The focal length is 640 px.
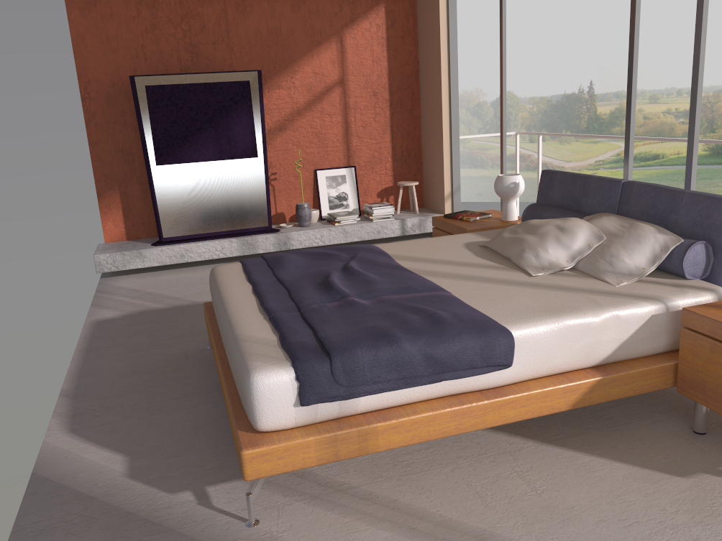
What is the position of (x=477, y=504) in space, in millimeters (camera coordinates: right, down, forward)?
(435, 878, 2389)

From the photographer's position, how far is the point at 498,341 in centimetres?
252

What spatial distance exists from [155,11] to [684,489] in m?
5.92

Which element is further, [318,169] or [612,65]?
[612,65]

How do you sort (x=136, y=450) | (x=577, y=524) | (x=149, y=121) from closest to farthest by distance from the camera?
1. (x=577, y=524)
2. (x=136, y=450)
3. (x=149, y=121)

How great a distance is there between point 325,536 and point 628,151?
10.5 ft

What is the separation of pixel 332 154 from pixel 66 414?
14.1ft

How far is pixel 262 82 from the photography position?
6.22 meters

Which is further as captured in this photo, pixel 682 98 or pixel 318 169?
pixel 682 98

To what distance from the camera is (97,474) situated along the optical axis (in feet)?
9.03

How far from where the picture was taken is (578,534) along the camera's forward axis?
86.3 inches

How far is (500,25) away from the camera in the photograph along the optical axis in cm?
556

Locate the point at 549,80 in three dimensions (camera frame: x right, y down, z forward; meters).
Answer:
(6.47, -6.51, 21.84)

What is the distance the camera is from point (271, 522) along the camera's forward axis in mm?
2360

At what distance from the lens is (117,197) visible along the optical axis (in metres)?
6.39

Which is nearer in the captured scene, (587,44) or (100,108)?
(100,108)

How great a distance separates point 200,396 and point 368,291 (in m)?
1.14

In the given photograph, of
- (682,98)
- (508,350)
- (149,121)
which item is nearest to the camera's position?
(508,350)

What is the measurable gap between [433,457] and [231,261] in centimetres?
424

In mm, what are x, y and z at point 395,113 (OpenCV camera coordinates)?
(378, -1734, 7053)

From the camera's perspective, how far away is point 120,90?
20.3ft

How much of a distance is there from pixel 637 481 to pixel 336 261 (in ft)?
6.35

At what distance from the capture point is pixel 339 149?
6.96 meters
